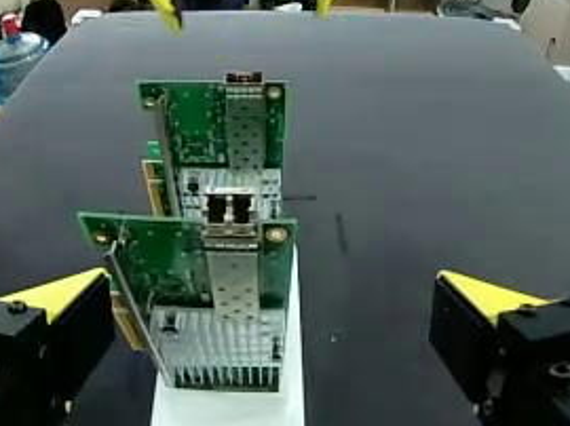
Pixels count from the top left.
Operator: How far does the camera sit from the point at (43, 62) (cm)? Tell me briefly.
Robot: Somewhere near 47.9 cm.
Operator: Who's closer to the camera, the point at (433, 123) or the point at (556, 43)? Tell me briefly.
Robot: Going with the point at (433, 123).
Operator: Of the point at (258, 338) and the point at (328, 298), which one is farther from the camera? Tell me briefly.
Robot: The point at (328, 298) is the farther one.
Operator: distance from camera to the point at (119, 190) (cm)? Tell me briefly.
Robot: It's about 33.9 cm away.
Operator: Depth estimate for the point at (159, 125), please. Give it in cm. Tell me briefly.
Robot: Somewhere near 18.5 cm.
